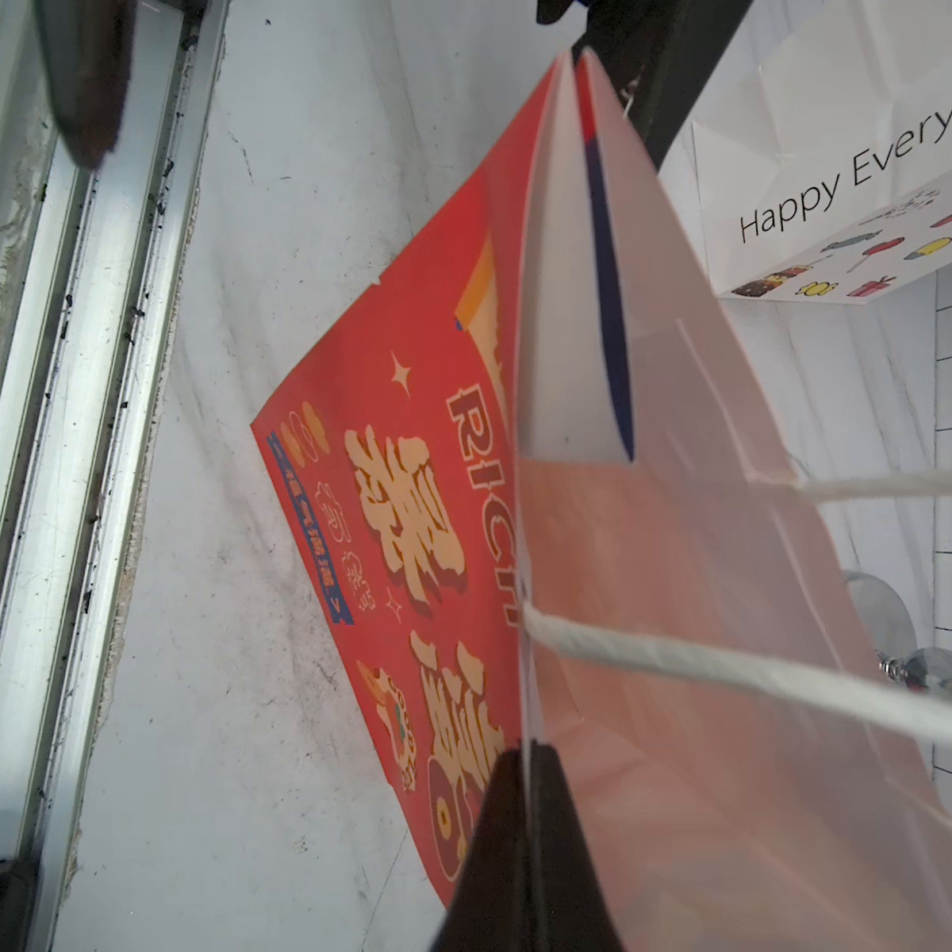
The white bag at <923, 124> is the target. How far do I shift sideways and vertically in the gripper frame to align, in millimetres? right: 228 mm / up: 120 mm
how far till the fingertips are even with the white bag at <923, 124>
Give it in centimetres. 29.8 cm
